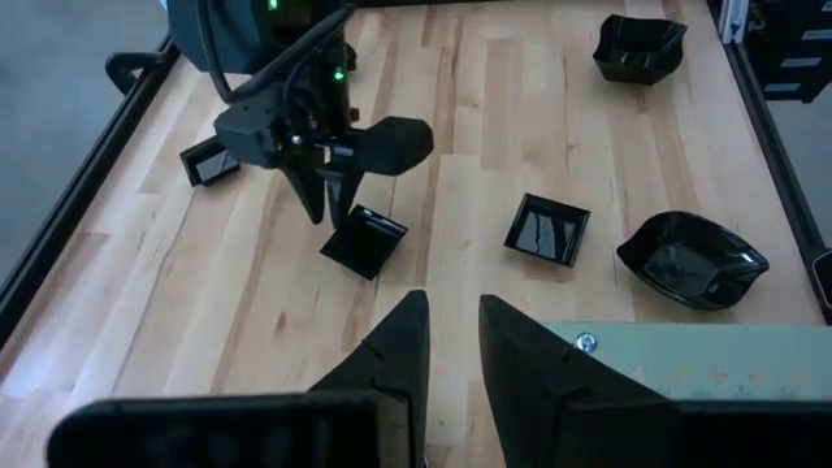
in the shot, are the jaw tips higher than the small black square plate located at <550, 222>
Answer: No.
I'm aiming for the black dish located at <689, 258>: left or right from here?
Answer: right
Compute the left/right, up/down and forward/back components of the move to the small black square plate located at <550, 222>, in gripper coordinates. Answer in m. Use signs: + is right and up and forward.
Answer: (0.109, -0.064, 0.272)
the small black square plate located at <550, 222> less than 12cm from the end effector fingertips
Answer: No.
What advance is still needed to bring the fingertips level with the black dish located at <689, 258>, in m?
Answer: 0.220
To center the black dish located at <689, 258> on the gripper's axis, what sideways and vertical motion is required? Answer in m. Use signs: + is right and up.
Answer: (0.210, -0.077)
